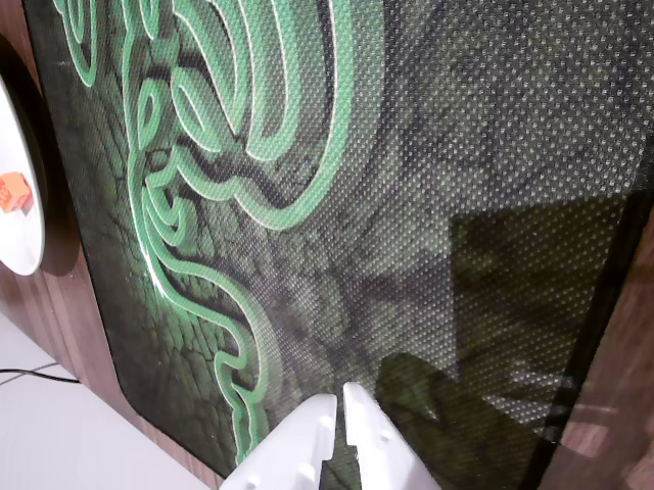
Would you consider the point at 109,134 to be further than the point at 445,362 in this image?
Yes

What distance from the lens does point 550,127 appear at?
81 mm

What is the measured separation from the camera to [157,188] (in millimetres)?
177

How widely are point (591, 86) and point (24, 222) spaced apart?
0.326m

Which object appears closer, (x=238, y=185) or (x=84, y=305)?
(x=238, y=185)

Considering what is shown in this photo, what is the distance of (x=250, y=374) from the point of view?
18.6cm

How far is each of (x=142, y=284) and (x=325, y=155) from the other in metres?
0.157

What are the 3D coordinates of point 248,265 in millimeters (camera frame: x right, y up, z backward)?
(-22, 1, -158)

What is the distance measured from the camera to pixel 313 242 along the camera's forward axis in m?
0.132

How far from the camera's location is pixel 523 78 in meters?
0.081

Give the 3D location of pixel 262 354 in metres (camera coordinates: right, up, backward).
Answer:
(-0.018, -0.043, -0.175)

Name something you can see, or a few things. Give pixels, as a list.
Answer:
- lego block (12, 193)

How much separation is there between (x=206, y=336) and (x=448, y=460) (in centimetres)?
13.0

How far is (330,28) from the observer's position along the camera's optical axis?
102 millimetres

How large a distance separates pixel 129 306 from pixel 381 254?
195mm

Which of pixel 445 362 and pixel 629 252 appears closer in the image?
pixel 629 252

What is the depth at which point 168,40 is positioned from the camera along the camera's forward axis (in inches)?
5.49

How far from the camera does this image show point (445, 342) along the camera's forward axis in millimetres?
115
